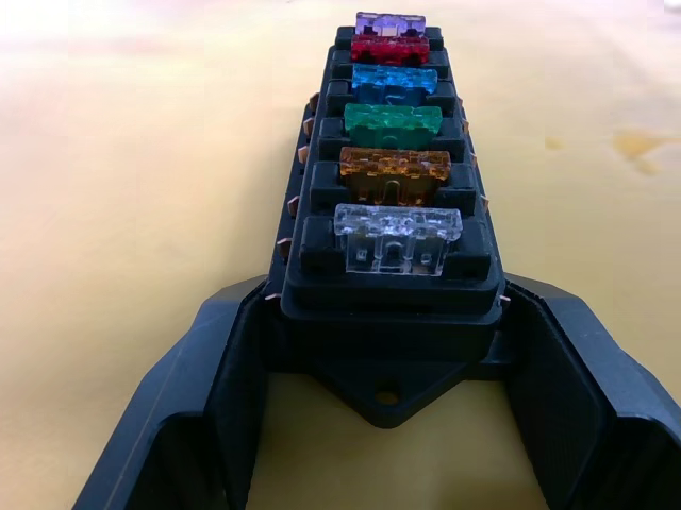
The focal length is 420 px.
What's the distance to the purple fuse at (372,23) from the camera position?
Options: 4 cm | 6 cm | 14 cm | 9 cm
14 cm
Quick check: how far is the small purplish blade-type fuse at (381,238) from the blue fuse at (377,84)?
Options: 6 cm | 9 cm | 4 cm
6 cm
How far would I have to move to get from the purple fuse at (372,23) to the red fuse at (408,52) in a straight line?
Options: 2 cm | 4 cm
2 cm
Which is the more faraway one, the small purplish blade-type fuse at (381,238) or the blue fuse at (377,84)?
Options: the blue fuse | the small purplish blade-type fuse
the blue fuse
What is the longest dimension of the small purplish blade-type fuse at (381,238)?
2 cm
